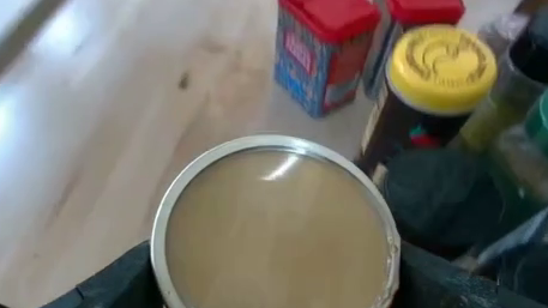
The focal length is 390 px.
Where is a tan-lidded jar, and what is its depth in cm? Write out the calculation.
Location: (274, 247)
Endpoints: (151, 246), (399, 258)
Span in pixels = √((399 − 151)² + (258 − 246)²) = 248 px
Physical span ≈ 5.7 cm
Distance = focal length × physical span / span in pixels = 390 × 5.7 / 248 = 9.0 cm
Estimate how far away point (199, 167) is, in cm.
10.0
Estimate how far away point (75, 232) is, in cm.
27.1
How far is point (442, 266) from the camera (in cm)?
8.3
